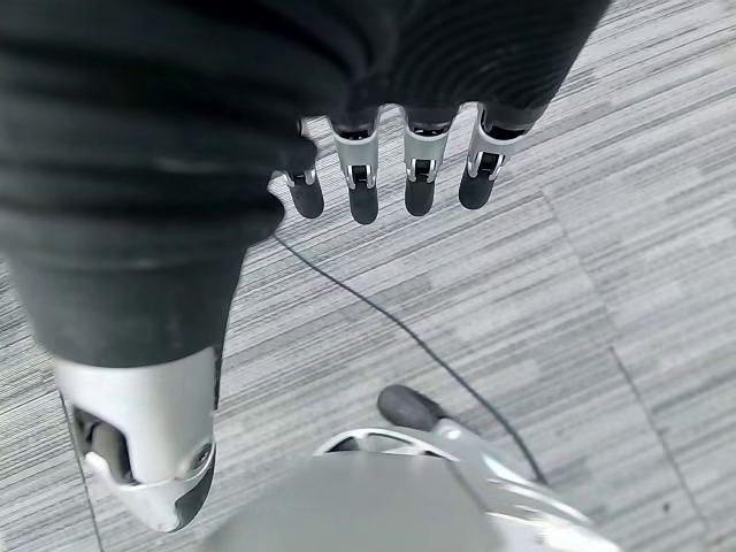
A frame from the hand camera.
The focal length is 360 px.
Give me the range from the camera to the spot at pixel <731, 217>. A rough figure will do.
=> The camera depth at the spot at pixel <731, 217> is 55 cm.
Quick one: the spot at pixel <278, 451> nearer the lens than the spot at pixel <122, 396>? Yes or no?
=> No.
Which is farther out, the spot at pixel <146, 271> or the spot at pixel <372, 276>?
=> Of the spot at pixel <146, 271> and the spot at pixel <372, 276>, the one with the larger depth is the spot at pixel <372, 276>.
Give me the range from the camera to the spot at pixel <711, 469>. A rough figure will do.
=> The depth of the spot at pixel <711, 469> is 50 cm.
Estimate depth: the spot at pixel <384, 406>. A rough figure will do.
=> The spot at pixel <384, 406> has a depth from the camera of 56 cm.
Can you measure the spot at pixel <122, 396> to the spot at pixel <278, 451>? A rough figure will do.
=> Taking depth into account, the spot at pixel <122, 396> and the spot at pixel <278, 451> are 57 cm apart.
